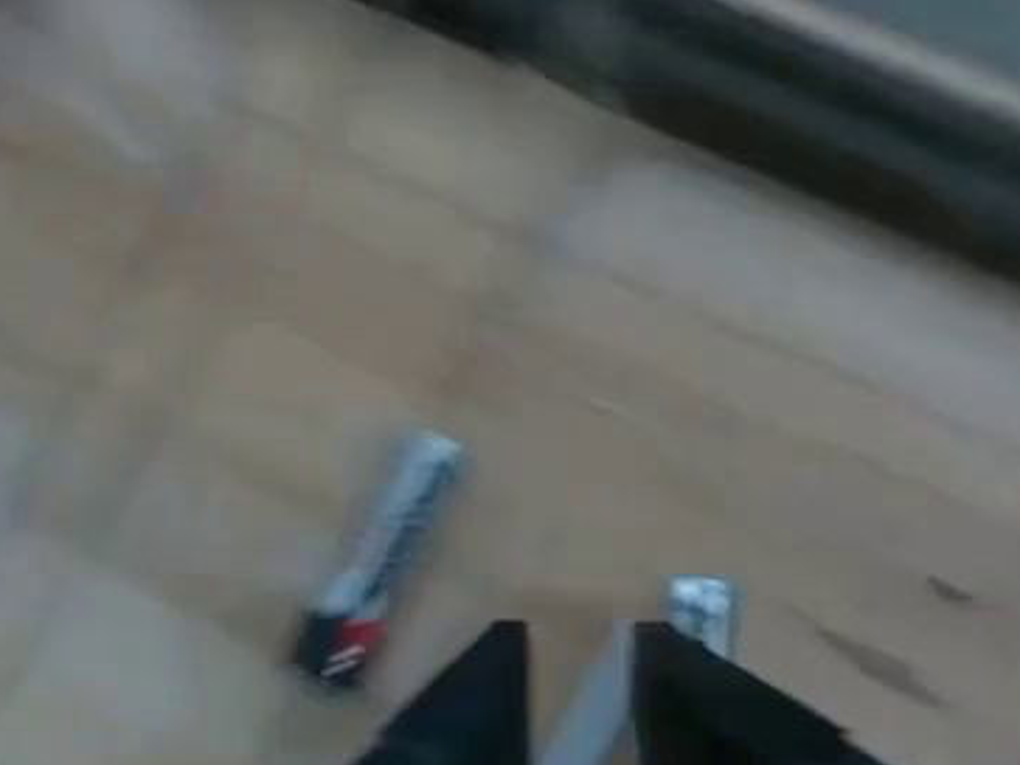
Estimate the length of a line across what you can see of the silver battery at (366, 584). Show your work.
True size: about 5.4 cm
Endpoints: (316, 678), (448, 436)
Size in pixels = sqrt((448 - 316)^2 + (678 - 436)^2) = 276 px
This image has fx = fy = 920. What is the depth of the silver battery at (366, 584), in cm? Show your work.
Depth = focal length * true size / size in pixels = 920 * 5.4 / 276 = 18.0 cm
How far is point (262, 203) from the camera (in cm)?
19.6
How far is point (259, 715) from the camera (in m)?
0.177
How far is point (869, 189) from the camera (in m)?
0.186
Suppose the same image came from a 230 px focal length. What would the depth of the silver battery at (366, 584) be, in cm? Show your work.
Depth = focal length * true size / size in pixels = 230 * 5.4 / 276 = 4.5 cm
